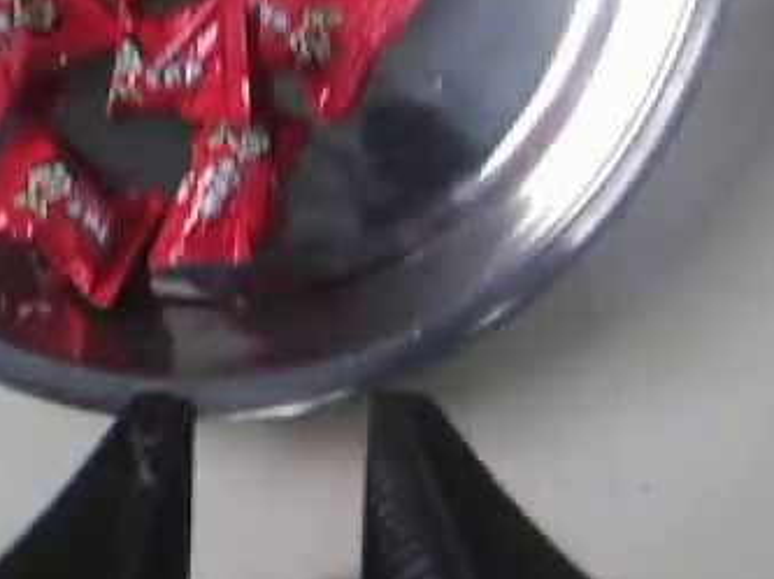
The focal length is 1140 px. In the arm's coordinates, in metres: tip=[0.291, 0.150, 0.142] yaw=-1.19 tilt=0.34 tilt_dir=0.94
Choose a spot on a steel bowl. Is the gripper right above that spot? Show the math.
Steel bowl: at (528, 101)
Where the gripper would land: (389, 270)
Offset right in the image ≈ 0.030 m
Offset up in the image ≈ 0.040 m
Image right, in the arm's axes = (cos(yaw), sin(yaw)) = (cos(-1.19), sin(-1.19)) = (0.372, -0.928)
Image up, in the arm's axes = (-sin(yaw), cos(yaw)) = (0.928, 0.372)
Move = offset right × image right + offset up × image up = 0.030 × (0.372, -0.928) + 0.040 × (0.928, 0.372) = (0.048, -0.013) m
New position = tip + move = (0.291, 0.150) + (0.048, -0.013) = (0.339, 0.137) m
Length of the move = √(0.048² + (-0.013)²) = 0.050 m
Lined up (within 0.02 m)? 0.050 ≥ 0.02, so no
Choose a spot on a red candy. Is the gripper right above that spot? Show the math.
Red candy: at (38, 201)
Where the gripper would land: (389, 270)
Offset right in the image ≈ -0.081 m
Offset up in the image ≈ 0.013 m
Image right, in the arm's axes = (cos(yaw), sin(yaw)) = (cos(-1.19), sin(-1.19)) = (0.372, -0.928)
Image up, in the arm's axes = (-sin(yaw), cos(yaw)) = (0.928, 0.372)
Move = offset right × image right + offset up × image up = -0.081 × (0.372, -0.928) + 0.013 × (0.928, 0.372) = (-0.018, 0.080) m
New position = tip + move = (0.291, 0.150) + (-0.018, 0.080) = (0.273, 0.230) m
Length of the move = √((-0.018)² + 0.080²) = 0.082 m
Lined up (within 0.02 m)? 0.082 ≥ 0.02, so no
